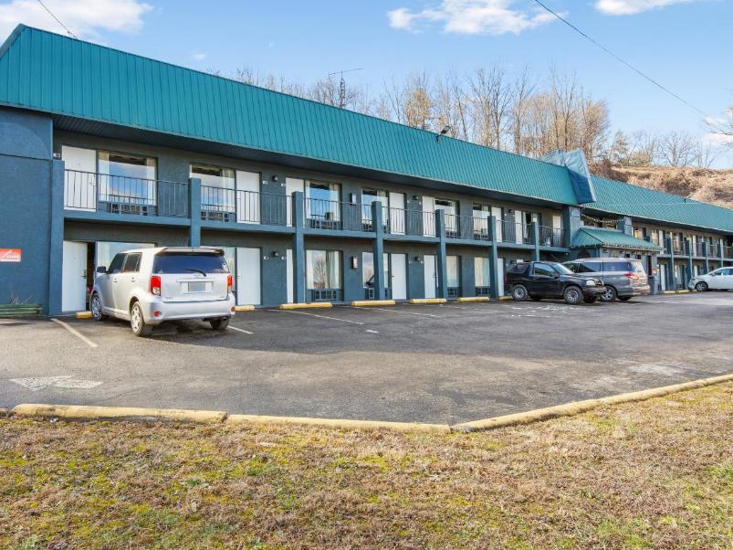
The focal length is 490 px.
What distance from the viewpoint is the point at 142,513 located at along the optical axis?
2.72m

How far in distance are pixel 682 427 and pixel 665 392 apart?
1.55 m

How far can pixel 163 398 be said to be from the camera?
207 inches

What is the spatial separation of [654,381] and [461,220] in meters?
19.1

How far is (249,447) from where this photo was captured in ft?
12.4

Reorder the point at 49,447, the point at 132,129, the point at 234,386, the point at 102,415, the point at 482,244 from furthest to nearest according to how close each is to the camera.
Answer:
the point at 482,244 → the point at 132,129 → the point at 234,386 → the point at 102,415 → the point at 49,447

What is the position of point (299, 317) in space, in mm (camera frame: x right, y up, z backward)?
(-1899, -1196, -13842)

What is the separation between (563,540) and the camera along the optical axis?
2.62m

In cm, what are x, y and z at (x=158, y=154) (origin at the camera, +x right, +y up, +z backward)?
(-695, 401, -1601)

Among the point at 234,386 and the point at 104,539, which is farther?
the point at 234,386

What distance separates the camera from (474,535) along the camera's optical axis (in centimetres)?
264

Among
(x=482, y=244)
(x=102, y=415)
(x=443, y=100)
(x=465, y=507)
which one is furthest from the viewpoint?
(x=443, y=100)

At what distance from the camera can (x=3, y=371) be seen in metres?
6.38

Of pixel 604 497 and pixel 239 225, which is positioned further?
pixel 239 225

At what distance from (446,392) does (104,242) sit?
1317 cm

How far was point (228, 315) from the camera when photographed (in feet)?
33.8

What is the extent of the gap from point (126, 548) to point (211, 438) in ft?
5.08

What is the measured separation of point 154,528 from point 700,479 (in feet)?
11.5

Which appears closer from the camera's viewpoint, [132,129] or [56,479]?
[56,479]

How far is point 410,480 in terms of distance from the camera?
3307 millimetres

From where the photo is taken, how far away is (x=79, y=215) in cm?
1365

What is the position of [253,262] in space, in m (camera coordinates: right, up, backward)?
(-4.23, 0.47, -18.07)

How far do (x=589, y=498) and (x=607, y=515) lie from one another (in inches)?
8.5
